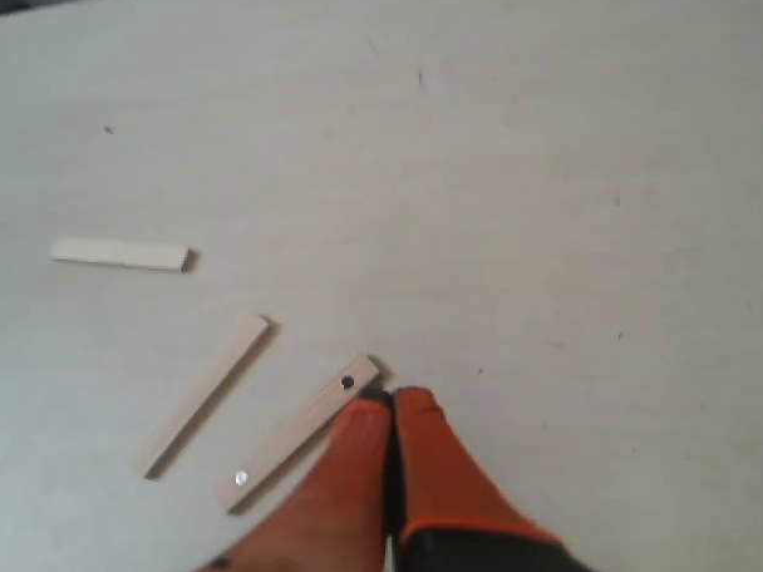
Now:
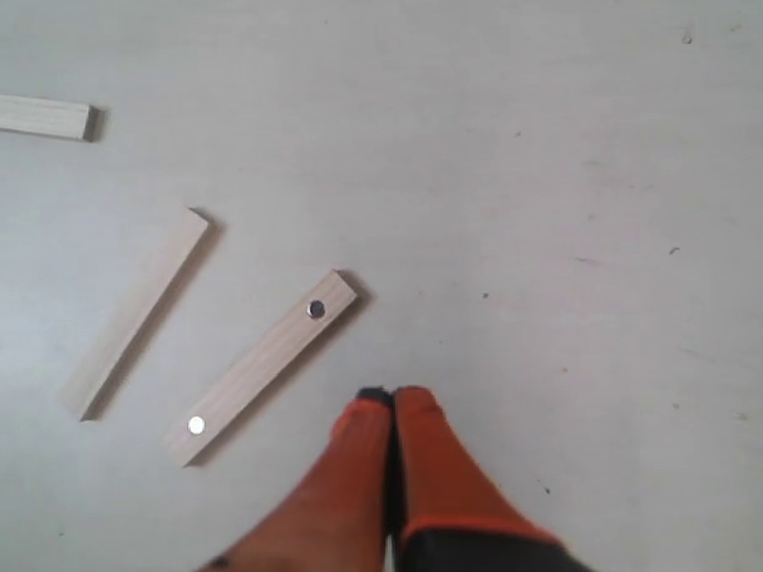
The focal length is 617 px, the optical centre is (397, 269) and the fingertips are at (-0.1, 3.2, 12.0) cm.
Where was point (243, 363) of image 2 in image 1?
[285, 426]
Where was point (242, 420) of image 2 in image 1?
[279, 476]
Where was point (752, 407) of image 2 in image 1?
[695, 447]
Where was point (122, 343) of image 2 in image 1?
[188, 413]
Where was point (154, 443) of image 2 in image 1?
[204, 496]
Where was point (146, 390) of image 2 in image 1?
[202, 452]
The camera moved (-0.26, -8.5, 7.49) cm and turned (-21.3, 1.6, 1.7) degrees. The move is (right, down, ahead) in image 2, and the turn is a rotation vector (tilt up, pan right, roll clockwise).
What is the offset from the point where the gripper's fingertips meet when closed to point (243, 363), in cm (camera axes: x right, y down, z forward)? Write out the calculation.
In image 1: (285, 426)
Lens distortion: small
Corrected for the turn = (285, 426) rotated by (21.3, -1.6, -1.7) degrees = (271, 197)
Shift in y = 197 − 363 = -166 px
Pixels from centre = 197 − 269 = -72 px
Depth = (focal length × move down − pixels from centre × move ahead) / shift = (617 × (-8.5) − (-72) × 7.49) / (-166) = (-5244.5 − (-539.28)) / (-166) = -4705.22 / (-166) = 28.3 cm
Right of the camera = (x − centre x) × depth / focal length = (243 − 397) × 28.3 / 617 = -7.1 cm
Down from the camera = (y − centre y) × depth / focal length = (363 − 269) × 28.3 / 617 = 4.3 cm
Offset = (right, down, depth) − fingertips = (-7.1, 4.3, 28.3) − (-0.1, 3.2, 12.0) = (-7.0, 1.1, 16.3) cm
Between the fingers? no
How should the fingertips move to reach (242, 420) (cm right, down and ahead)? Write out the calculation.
In image 1: (279, 476)
Lens distortion: small
Corrected for the turn = (279, 476) rotated by (21.3, -1.6, -1.7) degrees = (270, 243)
Shift in y = 243 − 420 = -177 px
Pixels from centre = 243 − 269 = -26 px
Depth = (focal length × move down − pixels from centre × move ahead) / shift = (617 × (-8.5) − (-26) × 7.49) / (-177) = (-5244.5 − (-194.74)) / (-177) = -5049.76 / (-177) = 28.5 cm
Right of the camera = (x − centre x) × depth / focal length = (242 − 397) × 28.5 / 617 = -7.2 cm
Down from the camera = (y − centre y) × depth / focal length = (420 − 269) × 28.5 / 617 = 7.0 cm
Offset = (right, down, depth) − fingertips = (-7.2, 7.0, 28.5) − (-0.1, 3.2, 12.0) = (-7.1, 3.8, 16.5) cm
Between the fingers? no
